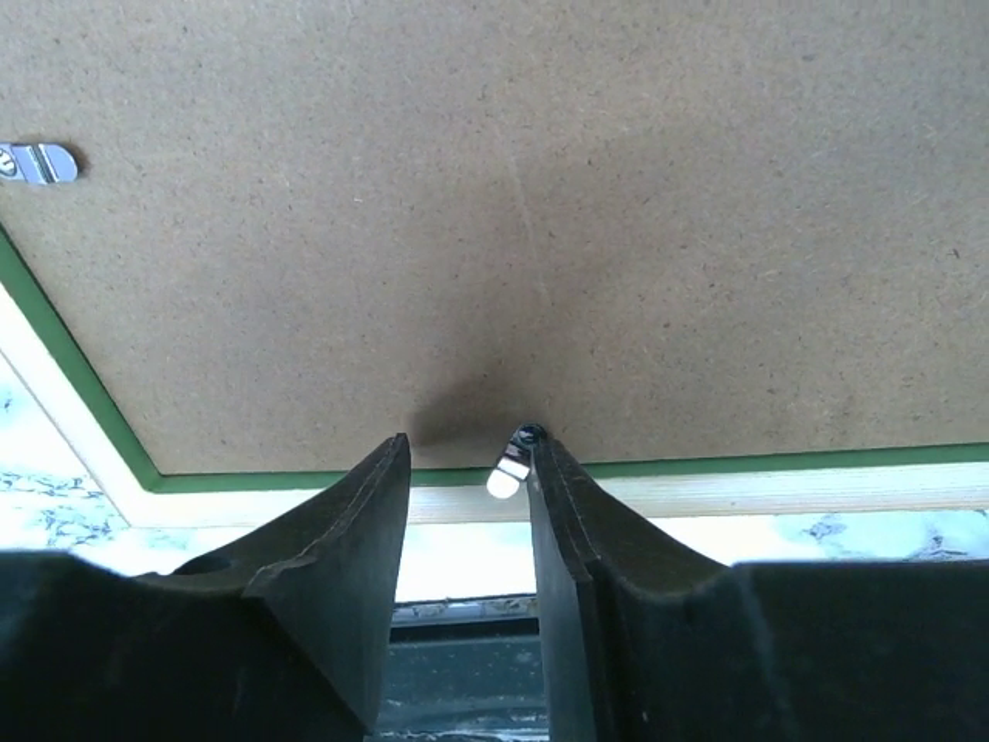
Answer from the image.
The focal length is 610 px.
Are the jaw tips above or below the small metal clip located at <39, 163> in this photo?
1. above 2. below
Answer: 2
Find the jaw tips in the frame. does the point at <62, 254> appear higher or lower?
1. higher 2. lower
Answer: 1
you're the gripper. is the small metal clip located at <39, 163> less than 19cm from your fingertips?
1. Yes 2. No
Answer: 1
